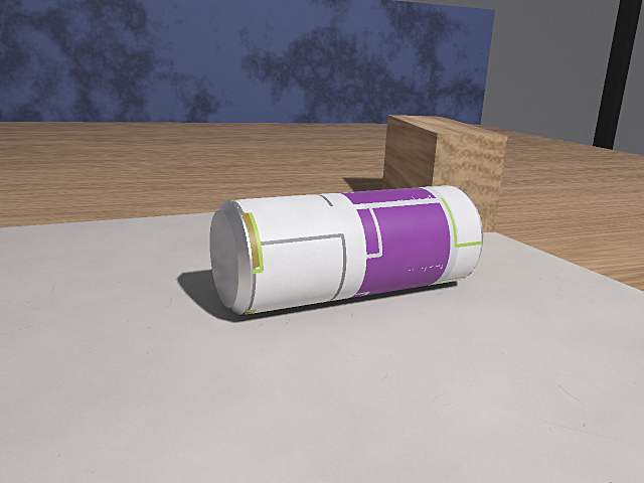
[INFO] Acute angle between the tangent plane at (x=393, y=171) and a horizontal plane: 90°
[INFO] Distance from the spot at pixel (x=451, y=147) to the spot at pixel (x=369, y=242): 16.1 centimetres
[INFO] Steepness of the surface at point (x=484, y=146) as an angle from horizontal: 90°
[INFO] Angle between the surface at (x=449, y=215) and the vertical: 40°
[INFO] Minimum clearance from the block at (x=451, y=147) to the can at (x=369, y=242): 7.0 centimetres
